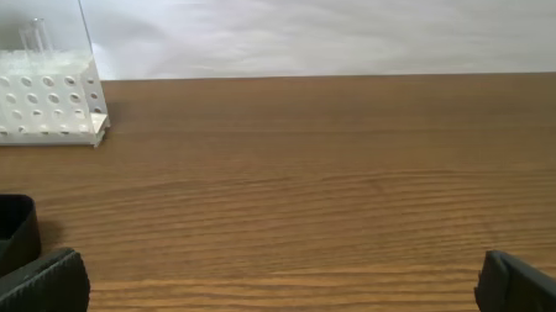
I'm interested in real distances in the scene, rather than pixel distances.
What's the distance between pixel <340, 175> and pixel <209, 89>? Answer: 0.267 meters.
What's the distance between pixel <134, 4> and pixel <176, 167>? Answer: 0.272 meters.
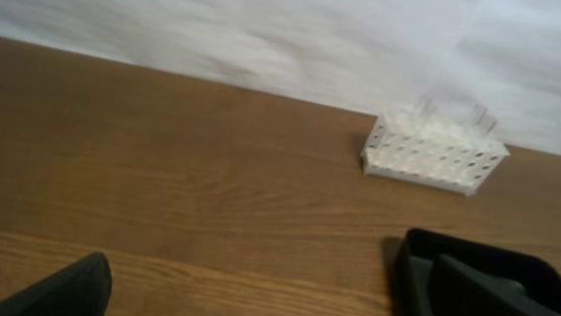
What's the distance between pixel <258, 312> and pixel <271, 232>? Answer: 0.096 meters.
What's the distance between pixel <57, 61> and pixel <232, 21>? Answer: 0.324 meters.
